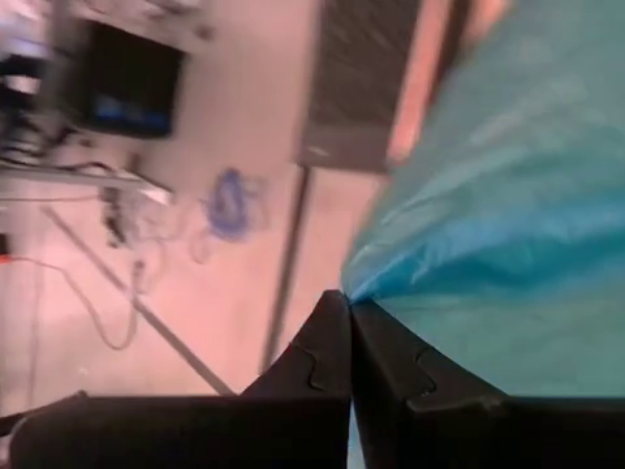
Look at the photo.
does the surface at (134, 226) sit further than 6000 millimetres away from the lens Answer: no
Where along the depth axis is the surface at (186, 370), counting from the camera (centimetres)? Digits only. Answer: 215.4
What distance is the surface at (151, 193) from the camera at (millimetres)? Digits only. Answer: 2431
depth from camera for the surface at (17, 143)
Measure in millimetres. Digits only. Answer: 2238
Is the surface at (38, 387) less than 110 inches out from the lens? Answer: no
